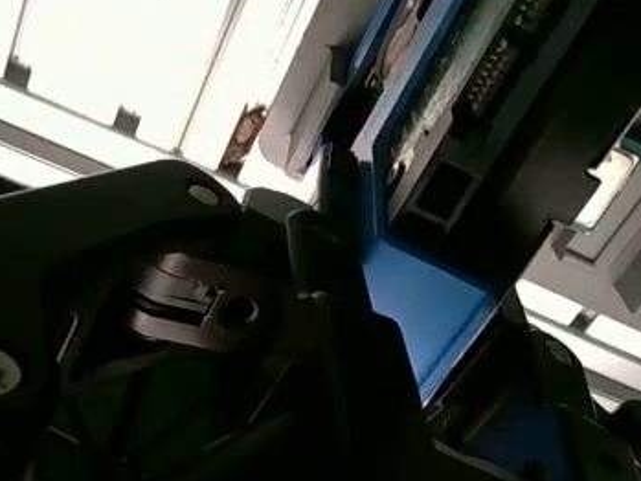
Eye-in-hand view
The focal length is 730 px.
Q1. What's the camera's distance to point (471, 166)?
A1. around 10.5 centimetres

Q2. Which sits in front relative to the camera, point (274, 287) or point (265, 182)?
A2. point (274, 287)

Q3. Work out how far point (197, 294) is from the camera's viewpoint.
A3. around 10.5 centimetres

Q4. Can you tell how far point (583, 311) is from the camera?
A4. around 30.2 centimetres

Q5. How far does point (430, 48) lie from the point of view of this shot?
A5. around 13.5 centimetres

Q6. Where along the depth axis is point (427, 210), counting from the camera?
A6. around 10.9 centimetres

